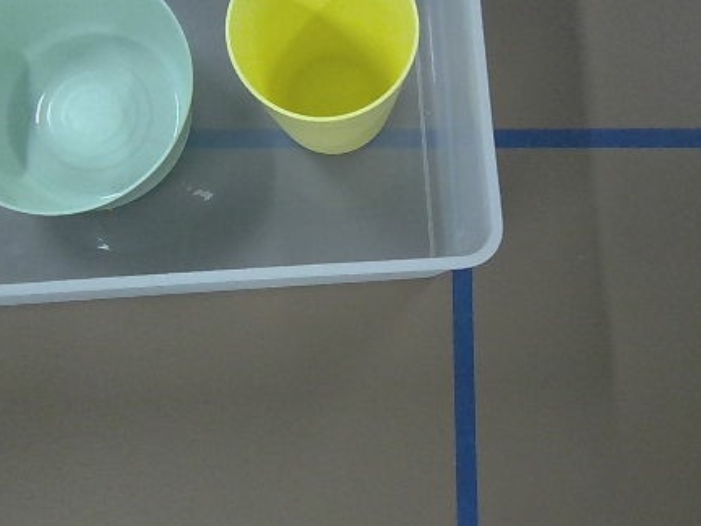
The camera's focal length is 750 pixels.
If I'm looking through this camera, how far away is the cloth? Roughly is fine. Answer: can't see any cloth
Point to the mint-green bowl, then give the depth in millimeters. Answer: column 59, row 83, 391 millimeters
